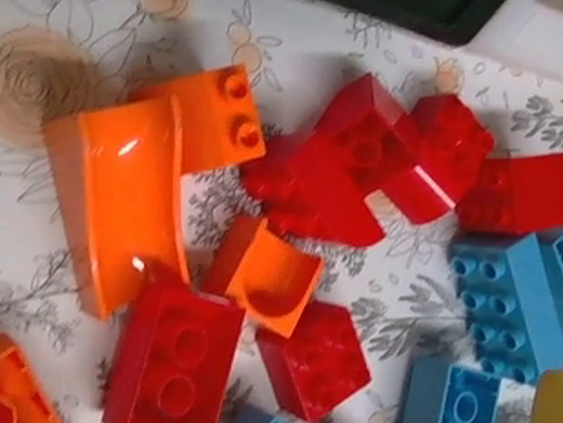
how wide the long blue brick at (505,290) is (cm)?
about 3.6 centimeters
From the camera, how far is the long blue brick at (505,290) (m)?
about 0.294 meters
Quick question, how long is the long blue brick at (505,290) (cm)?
about 6.2 centimeters
